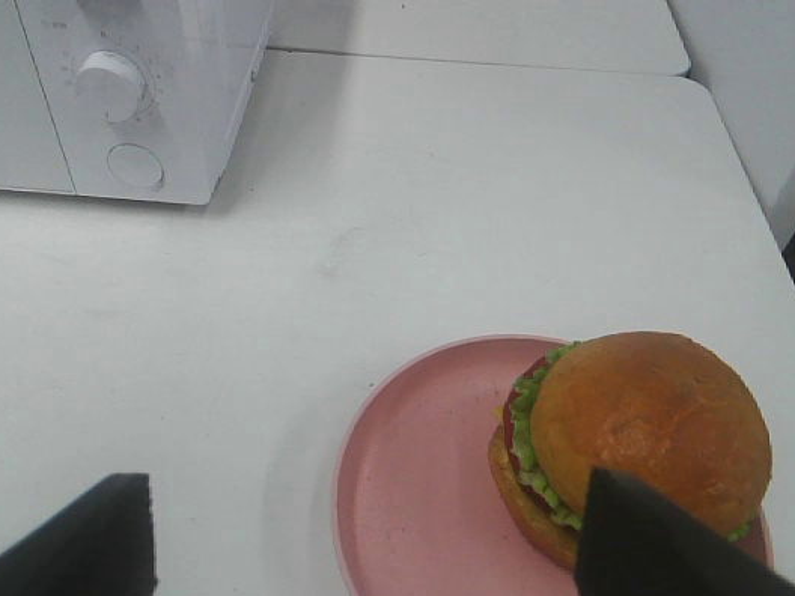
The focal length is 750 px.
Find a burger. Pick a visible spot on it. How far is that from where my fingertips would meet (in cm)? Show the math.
Where the fingertips would meet: at (367, 526), depth ≈ 12.0 cm
Burger: at (634, 438), depth ≈ 30.3 cm
Forward = object depth − fingertip depth = 30.3 − 12.0 = 18.3 cm
Right of the fingertips ≈ 10.7 cm
Down from the fingertips ≈ 1.2 cm
Distance = √(forward² + right² + down²) = √(18.3² + 10.7² + 1.2²) = 21.2 cm
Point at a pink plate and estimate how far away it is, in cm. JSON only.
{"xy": [411, 512], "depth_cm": 38.3}
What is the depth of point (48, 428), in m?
0.419
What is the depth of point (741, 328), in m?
0.487
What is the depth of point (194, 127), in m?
0.475
